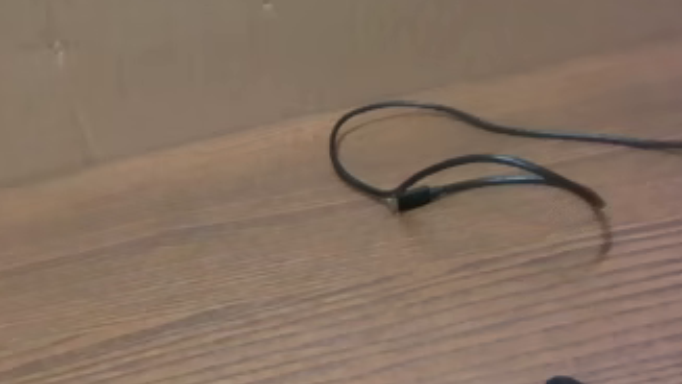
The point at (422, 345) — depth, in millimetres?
358
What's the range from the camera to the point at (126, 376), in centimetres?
36.5
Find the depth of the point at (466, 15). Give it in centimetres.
60.9
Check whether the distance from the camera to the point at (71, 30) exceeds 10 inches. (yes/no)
Yes.
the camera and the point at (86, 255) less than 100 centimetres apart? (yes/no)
Yes.
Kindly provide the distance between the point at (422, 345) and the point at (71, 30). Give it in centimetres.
40.5
